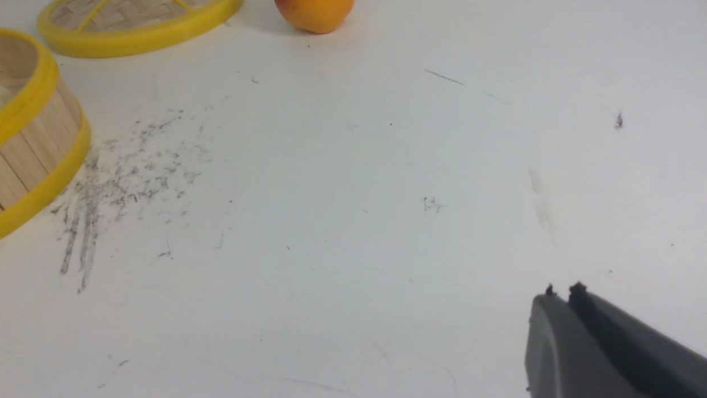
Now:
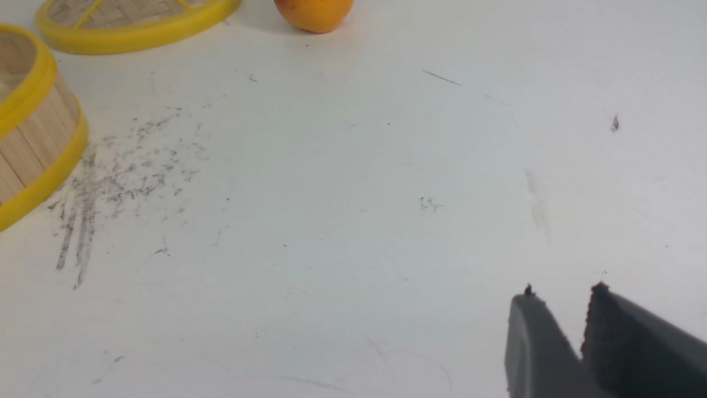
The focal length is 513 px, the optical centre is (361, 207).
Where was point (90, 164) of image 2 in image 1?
[93, 167]
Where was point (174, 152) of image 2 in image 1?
[176, 155]
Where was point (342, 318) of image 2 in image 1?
[346, 320]
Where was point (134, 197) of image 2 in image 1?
[137, 200]
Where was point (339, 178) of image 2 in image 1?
[342, 179]
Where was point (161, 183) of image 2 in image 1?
[164, 186]
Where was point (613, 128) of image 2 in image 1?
[617, 126]
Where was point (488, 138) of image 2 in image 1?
[490, 137]
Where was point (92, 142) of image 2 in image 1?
[94, 145]
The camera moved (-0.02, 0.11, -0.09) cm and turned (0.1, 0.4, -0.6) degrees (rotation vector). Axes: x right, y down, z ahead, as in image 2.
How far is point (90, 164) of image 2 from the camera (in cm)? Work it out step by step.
Same point in image 1: (93, 167)
Lens distortion: small
Corrected for the turn = (93, 167) rotated by (-0.1, -0.4, 0.6) degrees = (89, 165)
Disparity in x = 89 - 90 = -1 px, too small to triangulate
Estimated depth ≈ 38.7 cm
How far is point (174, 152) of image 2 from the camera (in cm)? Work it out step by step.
Same point in image 1: (176, 155)
Lens distortion: small
Corrected for the turn = (176, 155) rotated by (-0.1, -0.4, 0.6) degrees = (173, 154)
Disparity in y = 154 - 152 = 2 px, too small to triangulate
Estimated depth ≈ 38.5 cm
